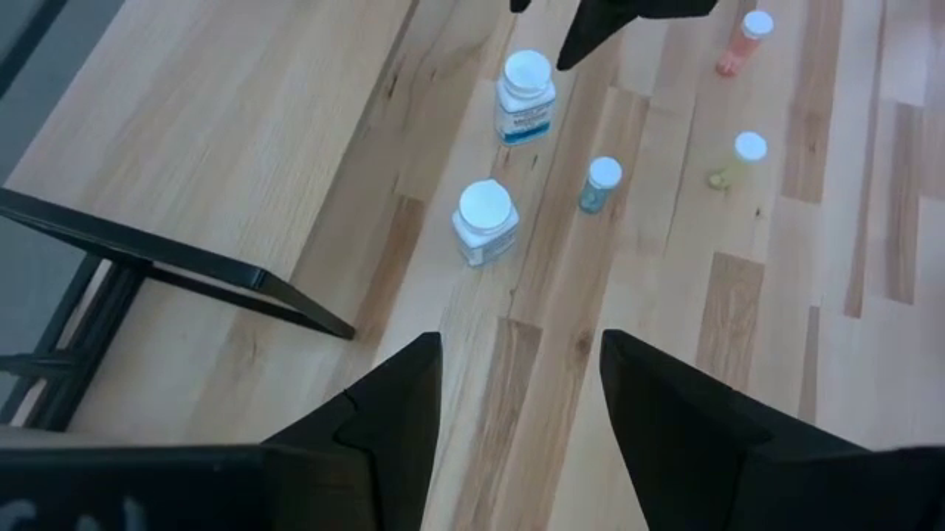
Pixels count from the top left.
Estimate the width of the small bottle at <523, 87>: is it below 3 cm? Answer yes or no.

no

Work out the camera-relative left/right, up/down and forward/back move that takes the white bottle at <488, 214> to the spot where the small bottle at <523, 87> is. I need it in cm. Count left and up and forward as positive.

(-3.0, 10.8, 3.2)

